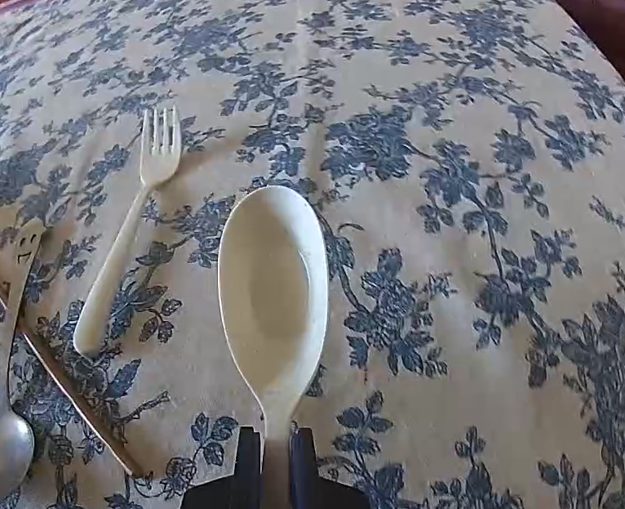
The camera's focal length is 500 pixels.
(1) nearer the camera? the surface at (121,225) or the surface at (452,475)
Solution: Pretty sure it's the surface at (452,475).
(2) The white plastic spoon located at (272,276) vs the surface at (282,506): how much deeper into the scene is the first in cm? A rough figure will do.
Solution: 3 centimeters.
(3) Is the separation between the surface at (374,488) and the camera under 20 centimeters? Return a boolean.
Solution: True
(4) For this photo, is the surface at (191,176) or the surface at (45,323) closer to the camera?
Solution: Should be the surface at (45,323).
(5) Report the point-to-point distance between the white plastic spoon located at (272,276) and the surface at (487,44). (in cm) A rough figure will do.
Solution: It comes to 30 centimeters.
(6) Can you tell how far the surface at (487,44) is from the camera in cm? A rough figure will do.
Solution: 34 centimeters.
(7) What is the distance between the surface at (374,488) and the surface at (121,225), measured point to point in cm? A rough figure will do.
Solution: Roughly 17 centimeters.
